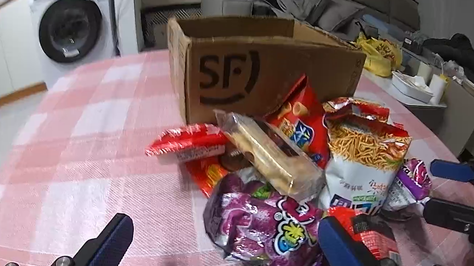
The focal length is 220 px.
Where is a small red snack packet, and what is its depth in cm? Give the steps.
Location: (194, 141)
Opposite edges: (182, 127), (189, 161)
Size in the image = √((189 − 182)² + (161 − 127)²) = 35 px
Physical size ≈ 3.1 cm
Depth = focal length × physical size / size in the image = 220 × 3.1 / 35 = 19.5 cm
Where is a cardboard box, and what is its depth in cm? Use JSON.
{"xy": [230, 63], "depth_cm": 19.6}
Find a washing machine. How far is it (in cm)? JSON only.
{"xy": [72, 8], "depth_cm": 121.5}
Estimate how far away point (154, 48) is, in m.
2.202
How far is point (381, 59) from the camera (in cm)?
88.1
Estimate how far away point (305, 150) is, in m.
0.203
